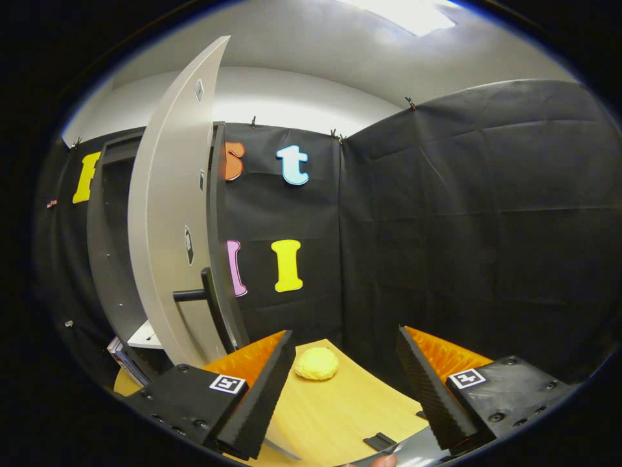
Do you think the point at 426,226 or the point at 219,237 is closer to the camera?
The point at 219,237
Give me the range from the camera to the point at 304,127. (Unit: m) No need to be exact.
Approximately 1.08 m
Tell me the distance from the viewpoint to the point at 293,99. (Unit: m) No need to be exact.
Approximately 1.10 m
